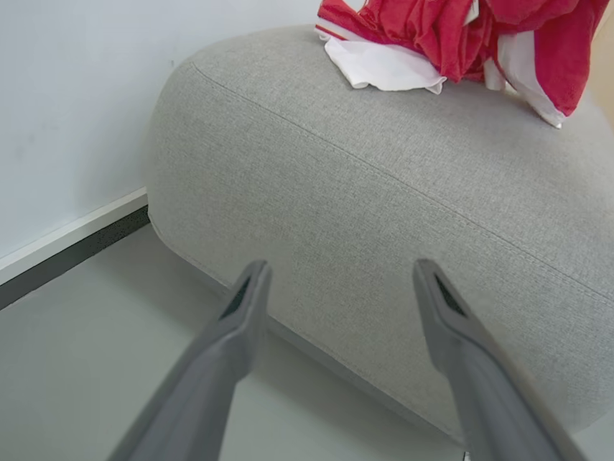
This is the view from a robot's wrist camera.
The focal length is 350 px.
The spot at pixel (192, 21) from the clothing at (440, 18), distance? In centimeters, please. Round it. Leave out the unit. Answer: 34
How far is the clothing at (440, 18) from me, looking through this camera? In centimeters, please. Round it. Leave out the unit. Answer: 33
Can you tell if the spot at pixel (599, 134) is closer to the camera than the spot at pixel (192, 21)? Reply YES or NO. Answer: YES.
Which object lies further away from the lens, the spot at pixel (138, 386) or the spot at pixel (447, 353)? Answer: spot at pixel (138, 386)
How far away from the viewer does the spot at pixel (413, 382) sit? In centimeters, please. Round it. Leave out the unit. Answer: 35
The spot at pixel (413, 382) from the spot at pixel (138, 386), distance? In centimeters, please. Round it. Leave out the unit. Answer: 33
distance from camera to the spot at pixel (36, 394)? In centimeters, please. Round it. Leave out the unit. Answer: 40
Checking: how far is the spot at pixel (88, 203) from my camera right now? In centimeters, please. Round it. Leave out the unit. Answer: 51
